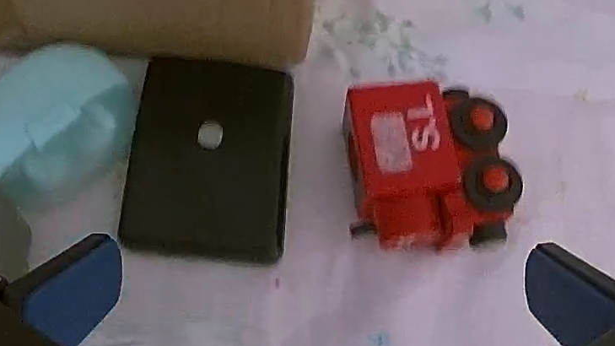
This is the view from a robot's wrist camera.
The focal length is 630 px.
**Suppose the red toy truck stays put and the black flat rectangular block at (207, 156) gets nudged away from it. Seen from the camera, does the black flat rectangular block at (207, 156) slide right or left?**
left

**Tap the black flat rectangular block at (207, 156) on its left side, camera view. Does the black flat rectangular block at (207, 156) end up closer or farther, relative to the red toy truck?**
closer

